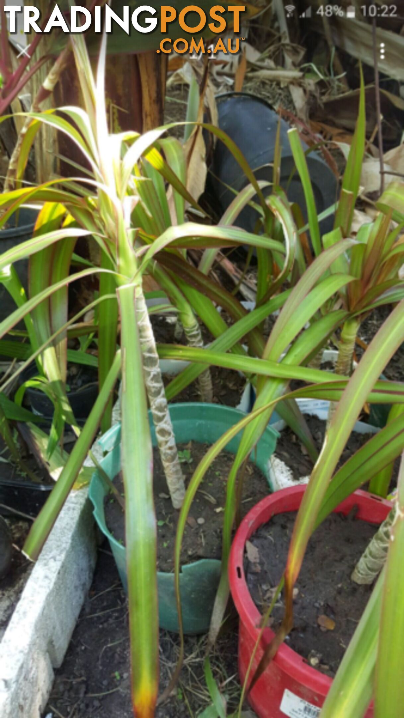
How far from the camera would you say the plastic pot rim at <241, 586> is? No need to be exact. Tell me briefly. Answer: The depth is 650 mm.
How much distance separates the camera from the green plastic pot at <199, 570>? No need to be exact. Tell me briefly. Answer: It's 712 mm away.
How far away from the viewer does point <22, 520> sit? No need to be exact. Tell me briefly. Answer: Depth: 852 mm.
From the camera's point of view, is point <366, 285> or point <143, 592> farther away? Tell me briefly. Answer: My answer is point <366, 285>.
